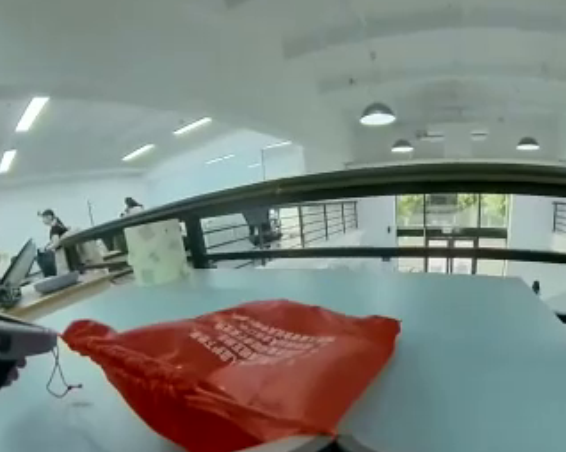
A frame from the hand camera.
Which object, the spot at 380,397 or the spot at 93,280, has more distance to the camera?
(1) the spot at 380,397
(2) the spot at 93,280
(2)

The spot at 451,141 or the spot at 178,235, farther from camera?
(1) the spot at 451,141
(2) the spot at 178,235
(1)

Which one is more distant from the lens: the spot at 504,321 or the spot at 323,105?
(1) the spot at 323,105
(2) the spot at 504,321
(1)

